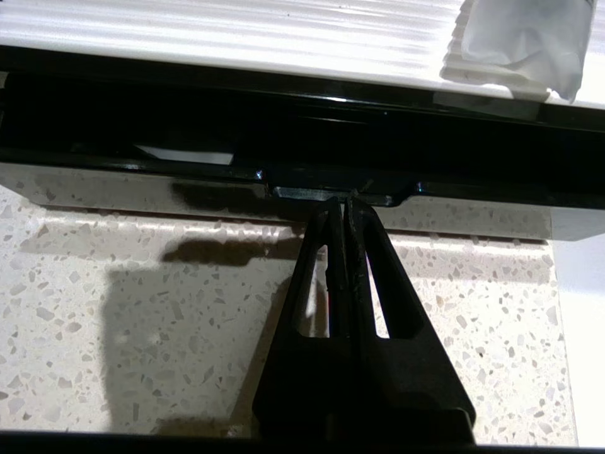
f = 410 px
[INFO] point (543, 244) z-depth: 18 centimetres
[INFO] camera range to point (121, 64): 11 centimetres
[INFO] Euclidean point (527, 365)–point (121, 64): 18 centimetres
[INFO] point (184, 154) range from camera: 16 centimetres
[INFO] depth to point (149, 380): 15 centimetres
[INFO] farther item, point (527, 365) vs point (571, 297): point (571, 297)
